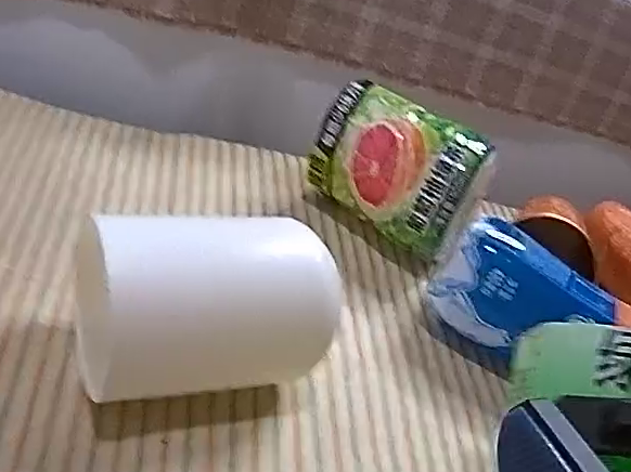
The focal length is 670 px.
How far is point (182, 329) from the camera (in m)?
0.23
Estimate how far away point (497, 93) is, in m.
0.49
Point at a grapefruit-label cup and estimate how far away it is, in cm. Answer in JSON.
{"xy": [390, 159], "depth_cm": 37.1}
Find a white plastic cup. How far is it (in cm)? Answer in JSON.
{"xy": [180, 301], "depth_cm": 23.3}
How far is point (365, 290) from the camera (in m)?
0.37
